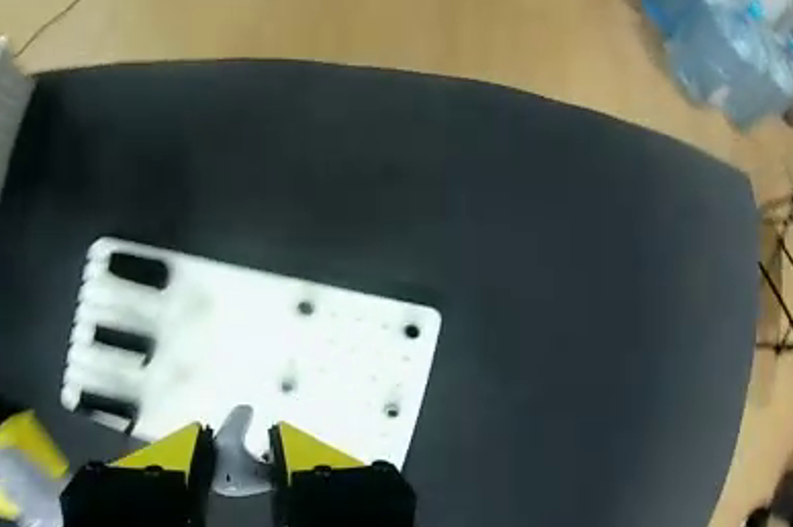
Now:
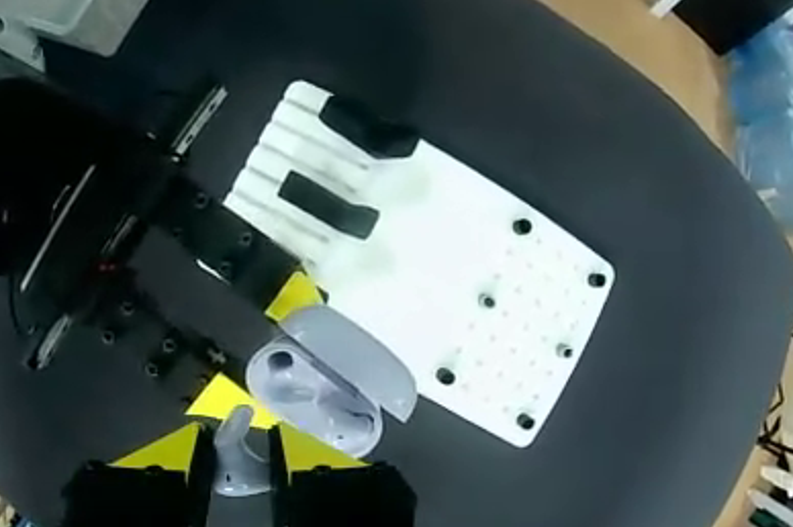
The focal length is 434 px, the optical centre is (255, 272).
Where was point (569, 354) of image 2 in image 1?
[396, 413]
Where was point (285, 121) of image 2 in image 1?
[96, 276]
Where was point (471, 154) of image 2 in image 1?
[247, 255]
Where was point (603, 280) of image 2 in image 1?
[418, 330]
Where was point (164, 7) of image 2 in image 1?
[10, 196]
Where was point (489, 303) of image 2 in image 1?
[292, 389]
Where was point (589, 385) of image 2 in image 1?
[439, 434]
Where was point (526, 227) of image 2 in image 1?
[309, 308]
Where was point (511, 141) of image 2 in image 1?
[287, 226]
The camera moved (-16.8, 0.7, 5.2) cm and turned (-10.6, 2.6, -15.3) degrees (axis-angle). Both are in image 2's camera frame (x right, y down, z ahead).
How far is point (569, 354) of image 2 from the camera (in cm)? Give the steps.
Same point in image 1: (396, 413)
Lens distortion: too large to triangulate
Estimated depth ~ 25.3 cm
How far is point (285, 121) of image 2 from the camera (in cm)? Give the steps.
Same point in image 1: (96, 276)
Lens distortion: too large to triangulate
Estimated depth ~ 30.1 cm
